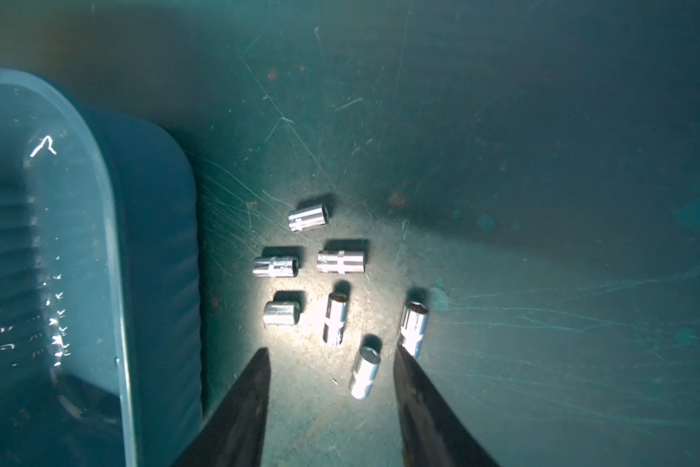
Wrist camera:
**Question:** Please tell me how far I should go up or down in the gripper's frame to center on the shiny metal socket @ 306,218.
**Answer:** up 0.9 inches

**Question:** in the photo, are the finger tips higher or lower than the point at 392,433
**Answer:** higher

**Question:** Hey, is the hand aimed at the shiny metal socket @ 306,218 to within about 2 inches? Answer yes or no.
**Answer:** yes

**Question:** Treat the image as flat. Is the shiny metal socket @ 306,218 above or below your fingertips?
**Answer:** above

